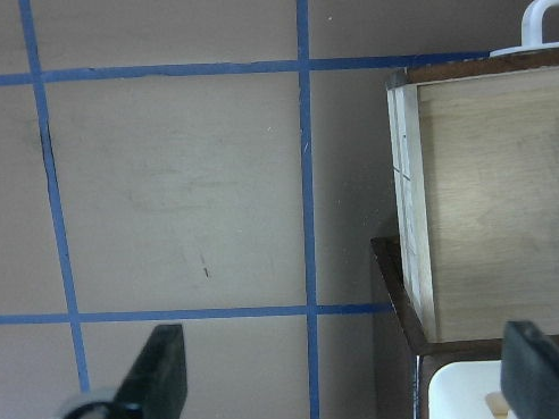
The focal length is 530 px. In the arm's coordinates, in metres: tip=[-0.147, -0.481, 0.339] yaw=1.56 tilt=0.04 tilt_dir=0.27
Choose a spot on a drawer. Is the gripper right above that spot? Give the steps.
Drawer: pixel (525, 201)
Going straight down, the gripper lands at: (322, 151)
Error right in the picture ≈ 0.140 m
Error up in the picture ≈ -0.017 m
Picture right, in the arm's axes = (cos(yaw), sin(yaw)) = (cos(1.56), sin(1.56)) = (0.011, 1.000)
Picture up, in the arm's axes = (-sin(yaw), cos(yaw)) = (-1.000, 0.011)
Move = error right × picture right + error up × picture up = 0.140 × (0.011, 1.000) + (-0.017) × (-1.000, 0.011) = (0.019, 0.140) m
New position = tip + move = (-0.147, -0.481) + (0.019, 0.140) = (-0.128, -0.341) m
Length of the move = √(0.019² + 0.140²) = 0.141 m
Lined up (within 0.02 m)? 0.141 ≥ 0.02, so no
